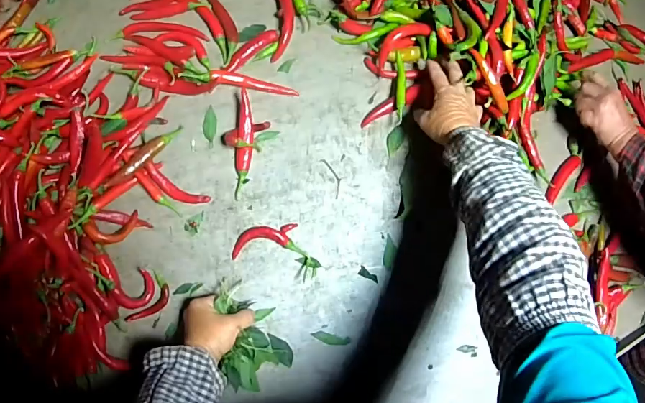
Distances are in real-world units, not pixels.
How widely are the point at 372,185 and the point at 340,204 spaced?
0.053 metres

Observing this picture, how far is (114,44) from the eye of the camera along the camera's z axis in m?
0.604

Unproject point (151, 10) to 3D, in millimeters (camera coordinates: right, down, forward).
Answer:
(-267, -301, 616)

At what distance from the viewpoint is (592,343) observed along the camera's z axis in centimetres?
25.4

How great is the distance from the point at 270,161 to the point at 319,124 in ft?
0.291

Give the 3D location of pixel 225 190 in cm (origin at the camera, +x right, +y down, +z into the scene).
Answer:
(-13.1, -1.4, 59.6)

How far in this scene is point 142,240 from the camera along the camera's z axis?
1.885 feet

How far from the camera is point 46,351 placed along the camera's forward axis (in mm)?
490

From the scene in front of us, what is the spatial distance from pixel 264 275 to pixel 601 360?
1.429ft

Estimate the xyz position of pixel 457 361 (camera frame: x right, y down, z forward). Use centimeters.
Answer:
(19.8, 23.4, 59.2)

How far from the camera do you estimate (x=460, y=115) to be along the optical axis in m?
0.537

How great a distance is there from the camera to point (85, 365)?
0.508 m

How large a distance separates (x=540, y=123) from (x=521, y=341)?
1.610ft

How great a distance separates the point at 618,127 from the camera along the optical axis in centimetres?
54.1

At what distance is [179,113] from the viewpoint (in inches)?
23.54

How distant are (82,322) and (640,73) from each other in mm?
1077

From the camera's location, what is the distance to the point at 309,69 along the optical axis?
2.082ft
